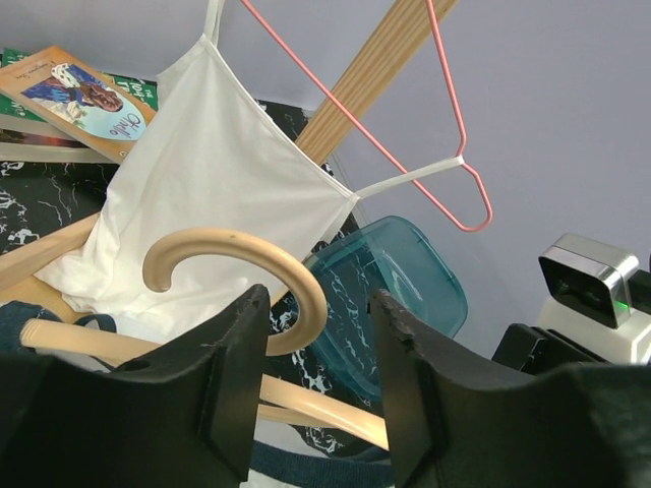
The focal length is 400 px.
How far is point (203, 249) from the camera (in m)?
0.150
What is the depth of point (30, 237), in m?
0.484
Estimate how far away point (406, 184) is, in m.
0.867
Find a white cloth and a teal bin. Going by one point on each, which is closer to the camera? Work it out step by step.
White cloth: at (214, 163), depth ≈ 42.4 cm
Teal bin: at (388, 254), depth ≈ 83.5 cm
Compare the depths: 42.4 < 83.5
Closer: white cloth
